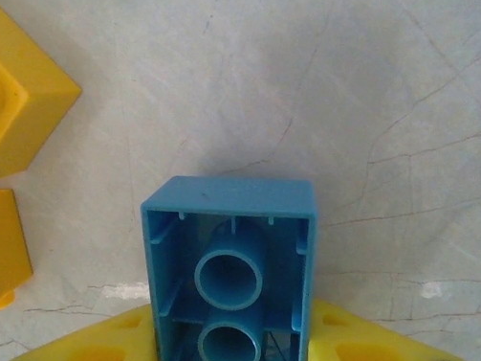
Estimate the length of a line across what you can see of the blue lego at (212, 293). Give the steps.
Actual size ~ 3.0 cm
Endpoints: (151, 293), (311, 293)
Size in pixels = 311 - 151 = 160 px
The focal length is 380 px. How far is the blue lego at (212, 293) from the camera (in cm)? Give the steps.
Distance = focal length * actual size / size in pixels = 380 * 3.0 / 160 = 7.1 cm
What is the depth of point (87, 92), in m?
0.10
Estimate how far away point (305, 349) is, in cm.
7.0
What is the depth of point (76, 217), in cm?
10.7
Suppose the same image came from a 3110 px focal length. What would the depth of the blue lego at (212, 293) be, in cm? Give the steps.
Distance = focal length * actual size / size in pixels = 3110 * 3.0 / 160 = 58.3 cm
